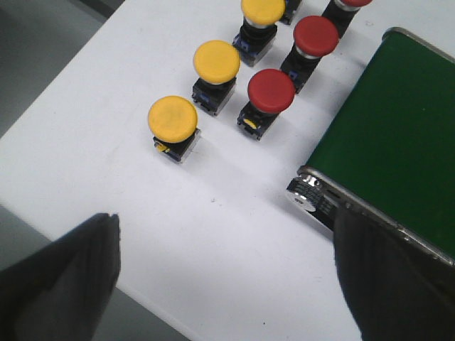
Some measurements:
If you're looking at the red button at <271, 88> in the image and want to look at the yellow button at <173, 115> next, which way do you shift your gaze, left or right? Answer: left
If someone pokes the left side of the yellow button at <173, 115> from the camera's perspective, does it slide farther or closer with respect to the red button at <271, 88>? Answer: closer
